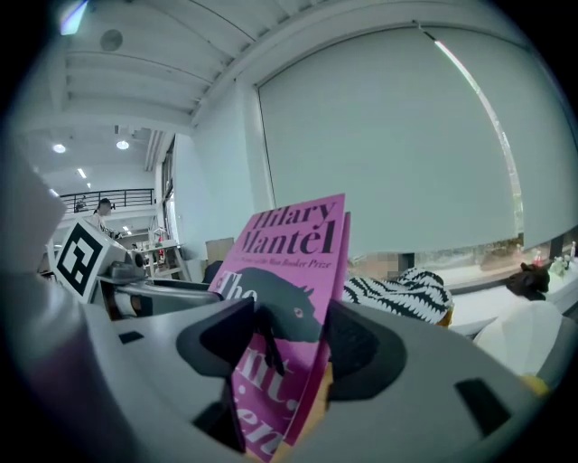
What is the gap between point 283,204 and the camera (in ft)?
3.47

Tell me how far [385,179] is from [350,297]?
66.7cm

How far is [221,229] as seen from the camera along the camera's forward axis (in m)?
1.23

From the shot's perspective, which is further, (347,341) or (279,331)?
(279,331)

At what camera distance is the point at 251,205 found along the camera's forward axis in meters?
0.96

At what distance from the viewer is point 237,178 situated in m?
1.01

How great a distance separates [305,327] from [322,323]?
1.2 cm

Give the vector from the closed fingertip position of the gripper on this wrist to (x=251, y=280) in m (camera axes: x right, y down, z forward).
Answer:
(-0.029, -0.008, 0.011)

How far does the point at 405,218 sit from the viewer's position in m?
0.63

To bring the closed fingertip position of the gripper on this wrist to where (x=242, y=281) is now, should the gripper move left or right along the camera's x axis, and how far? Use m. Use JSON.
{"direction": "left", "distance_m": 0.040}

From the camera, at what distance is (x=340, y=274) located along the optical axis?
99 millimetres

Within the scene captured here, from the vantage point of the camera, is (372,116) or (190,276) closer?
(372,116)

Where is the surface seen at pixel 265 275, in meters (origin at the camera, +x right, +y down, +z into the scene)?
(-0.022, 0.038, 0.114)

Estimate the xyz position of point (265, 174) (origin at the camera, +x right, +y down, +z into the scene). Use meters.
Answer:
(-0.216, -0.474, 1.053)

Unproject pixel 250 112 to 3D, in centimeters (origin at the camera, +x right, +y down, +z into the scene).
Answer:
(-36.9, -107.9, 96.7)

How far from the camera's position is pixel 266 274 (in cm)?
11.4

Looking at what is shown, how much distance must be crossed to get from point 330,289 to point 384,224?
0.80m

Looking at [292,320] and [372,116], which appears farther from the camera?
[372,116]

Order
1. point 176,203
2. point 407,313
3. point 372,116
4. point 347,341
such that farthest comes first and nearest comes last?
point 176,203 → point 372,116 → point 407,313 → point 347,341

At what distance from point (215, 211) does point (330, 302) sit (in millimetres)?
1448

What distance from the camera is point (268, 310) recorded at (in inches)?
3.84

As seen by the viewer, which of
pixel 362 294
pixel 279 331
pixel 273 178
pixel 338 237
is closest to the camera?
pixel 279 331

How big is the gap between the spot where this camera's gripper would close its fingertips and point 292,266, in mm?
26

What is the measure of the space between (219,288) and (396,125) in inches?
41.67

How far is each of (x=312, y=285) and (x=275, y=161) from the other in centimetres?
113.2

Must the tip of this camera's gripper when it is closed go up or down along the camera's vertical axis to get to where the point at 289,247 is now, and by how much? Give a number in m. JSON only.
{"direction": "up", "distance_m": 0.039}

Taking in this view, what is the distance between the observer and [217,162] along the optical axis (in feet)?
3.82
